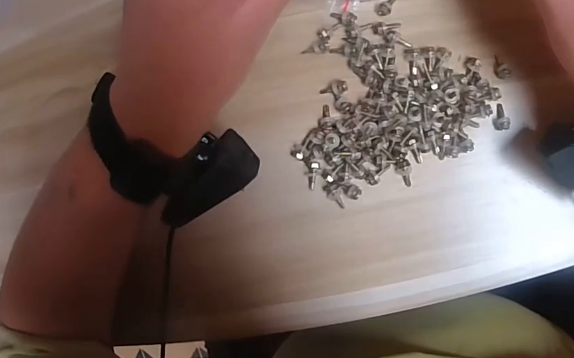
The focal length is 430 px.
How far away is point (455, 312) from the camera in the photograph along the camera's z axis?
1.121 ft

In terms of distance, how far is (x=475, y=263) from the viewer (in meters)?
0.30

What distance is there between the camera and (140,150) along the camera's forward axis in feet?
0.70

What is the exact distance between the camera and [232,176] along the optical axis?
0.26 m

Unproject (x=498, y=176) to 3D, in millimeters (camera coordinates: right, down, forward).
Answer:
(157, -1, 291)

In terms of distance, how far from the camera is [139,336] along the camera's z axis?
0.34 meters

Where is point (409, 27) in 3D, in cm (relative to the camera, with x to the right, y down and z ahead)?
(8.7, -11.4, 29.7)

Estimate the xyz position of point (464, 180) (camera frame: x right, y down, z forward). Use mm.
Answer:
(130, 2, 296)

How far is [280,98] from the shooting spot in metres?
0.32

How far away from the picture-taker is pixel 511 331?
1.051 feet

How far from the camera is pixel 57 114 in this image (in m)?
0.36

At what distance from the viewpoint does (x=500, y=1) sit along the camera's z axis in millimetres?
284
